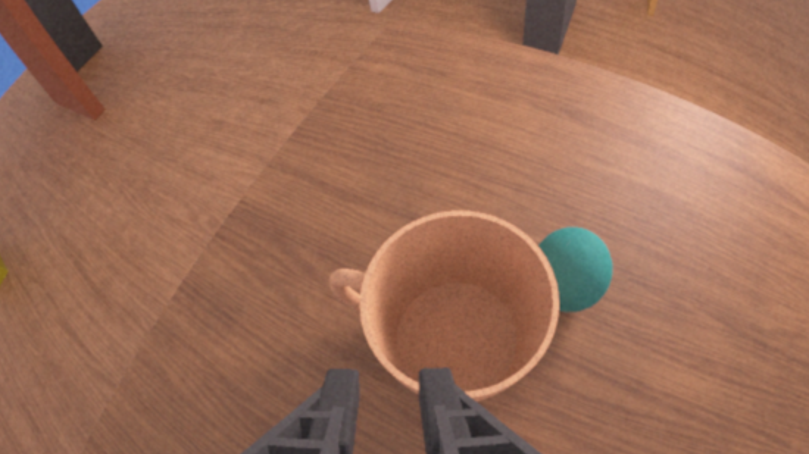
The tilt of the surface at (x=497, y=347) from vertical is 90°.
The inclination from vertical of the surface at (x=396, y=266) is 2°.
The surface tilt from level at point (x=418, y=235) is 89°.
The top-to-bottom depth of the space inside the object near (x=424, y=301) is 8.2 centimetres.
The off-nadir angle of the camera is 31°.
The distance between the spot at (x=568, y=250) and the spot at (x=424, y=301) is 10.6 centimetres.
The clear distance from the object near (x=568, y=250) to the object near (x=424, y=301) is 1.1 centimetres.
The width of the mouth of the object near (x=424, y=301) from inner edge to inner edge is 9.3 centimetres.
